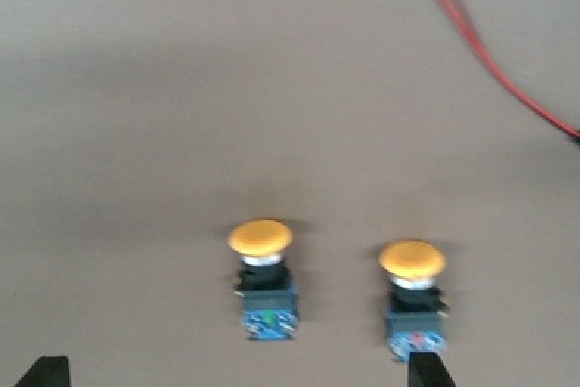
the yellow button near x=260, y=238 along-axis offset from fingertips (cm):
21
